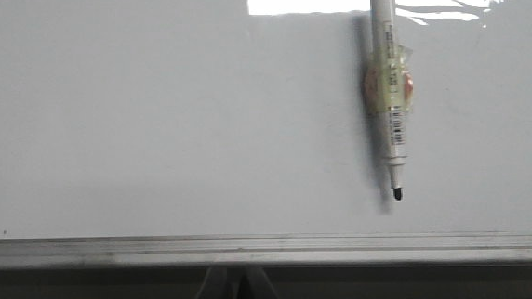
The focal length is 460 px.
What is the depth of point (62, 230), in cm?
29.5
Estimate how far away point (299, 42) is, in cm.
31.1
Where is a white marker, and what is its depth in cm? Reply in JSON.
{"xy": [392, 87], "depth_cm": 28.3}
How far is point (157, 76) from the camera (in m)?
0.307
